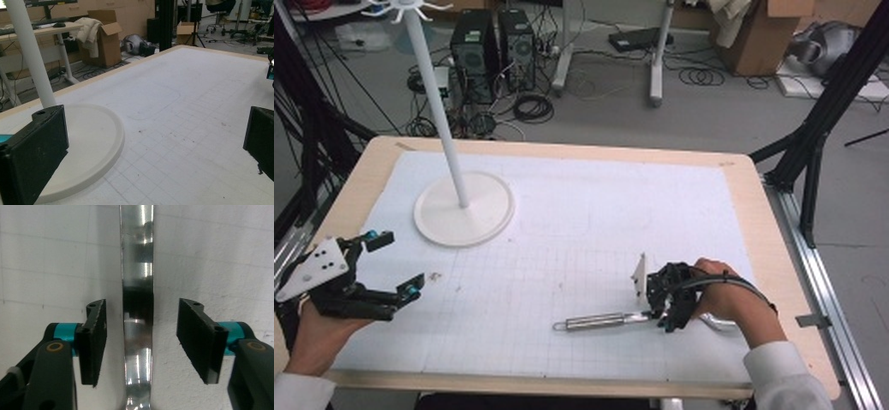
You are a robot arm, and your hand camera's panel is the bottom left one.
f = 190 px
If you measured straight from the spot at (192, 262) to the handle at (137, 290) with a ruler, what would you get? (in inches) Leave out the unit.
Answer:
1.6
How far does the handle at (137, 290) lie from the point of view of this shot? (in inches) Leave out the unit.
Answer:
3.9
depth from camera for the spot at (264, 318)
(in inches) Leave out the unit.
Answer:
5.0
What's the distance from my viewpoint to the spot at (192, 262)? (in inches) Leave out the unit.
Answer:
4.4
Give me the range from the camera to the spot at (185, 272). (in inches) Leave out the unit.
Answer:
4.5
Who's closer to the camera, the spot at (222, 345) or the spot at (44, 276)?
Answer:
spot at (222, 345)
Say the depth of the spot at (210, 230). (in inches) Leave out the unit.
Answer:
4.2
